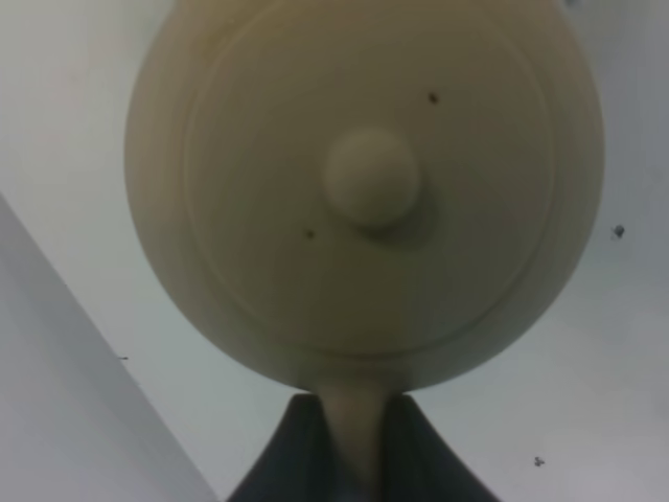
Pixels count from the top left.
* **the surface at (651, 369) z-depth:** 224 mm
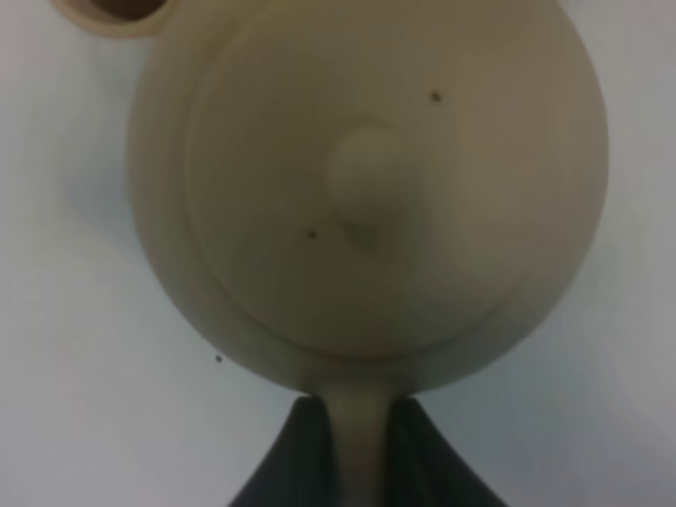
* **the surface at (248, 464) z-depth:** 269 mm
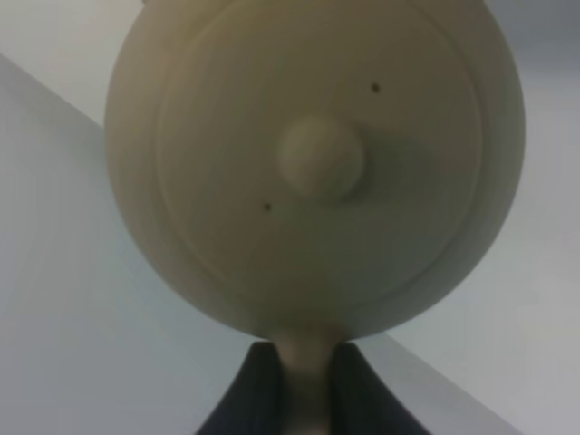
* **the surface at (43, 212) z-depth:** 346 mm
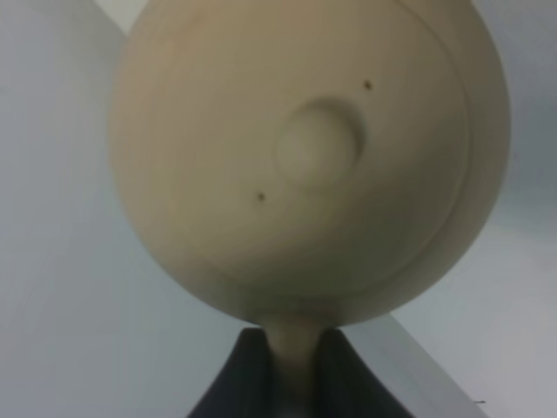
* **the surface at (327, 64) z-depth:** 92 mm
